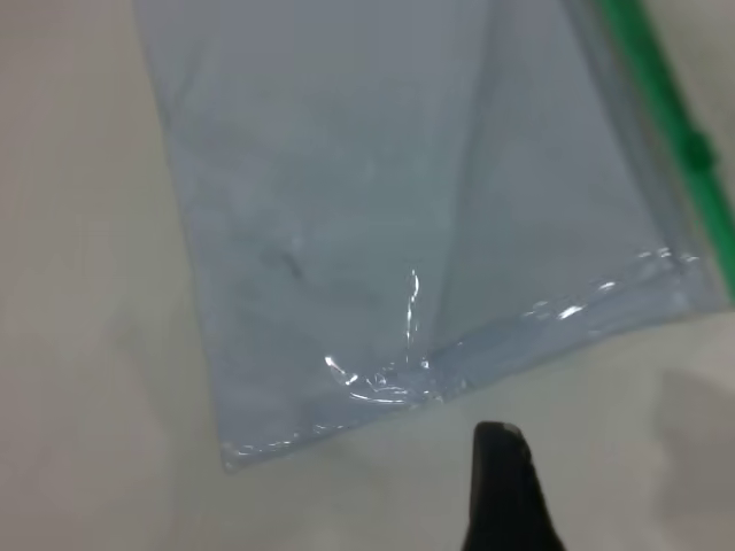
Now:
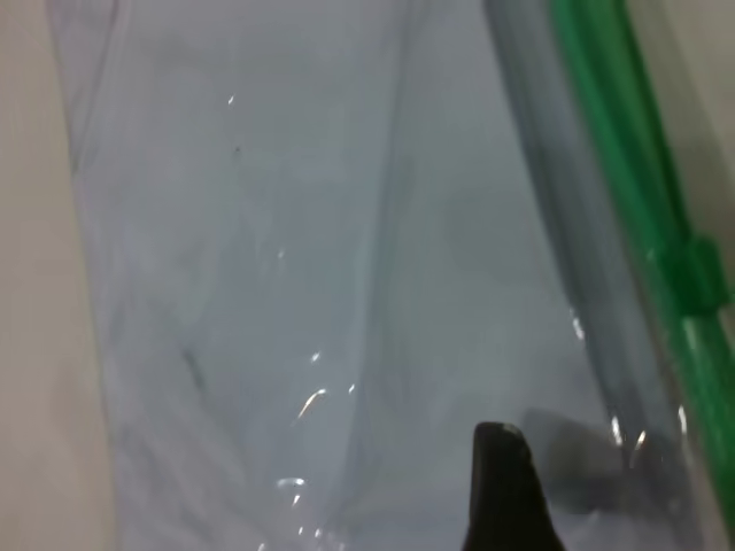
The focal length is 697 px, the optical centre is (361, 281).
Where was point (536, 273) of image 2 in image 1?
[583, 171]
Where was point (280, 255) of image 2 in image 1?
[376, 177]
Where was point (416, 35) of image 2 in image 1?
[497, 25]
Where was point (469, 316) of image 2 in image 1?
[533, 202]
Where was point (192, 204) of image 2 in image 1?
[291, 146]
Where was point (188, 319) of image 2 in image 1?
[283, 233]
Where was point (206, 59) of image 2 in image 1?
[310, 38]
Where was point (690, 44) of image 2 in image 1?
[680, 35]
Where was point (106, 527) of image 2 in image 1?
[178, 415]
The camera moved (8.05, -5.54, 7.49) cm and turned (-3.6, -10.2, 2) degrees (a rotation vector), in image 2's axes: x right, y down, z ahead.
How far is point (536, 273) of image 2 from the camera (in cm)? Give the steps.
Same point in image 1: (583, 171)
Lens distortion: small
With the camera's turn undone = (583, 171) rotated by (3.6, 10.2, -2) degrees = (728, 104)
Disparity in x = 728 - 536 = 192 px
Pixels from centre = 728 - 361 = 367 px
Depth = (focal length * move right - pixels from centre * move ahead) / disparity = (697 * 8.05 - 367 * 7.49) / 192 = (5610.85 - 2748.83) / 192 = 2862.02 / 192 = 14.9 cm
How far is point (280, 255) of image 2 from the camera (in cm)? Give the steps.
Same point in image 1: (376, 177)
Lens distortion: small
With the camera's turn undone = (376, 177) rotated by (3.6, 10.2, -2) degrees = (498, 126)
Disparity in x = 498 - 280 = 218 px
Pixels from centre = 498 - 361 = 137 px
Depth = (focal length * move right - pixels from centre * move ahead) / disparity = (697 * 8.05 - 137 * 7.49) / 218 = (5610.85 - 1026.13) / 218 = 4584.72 / 218 = 21.0 cm
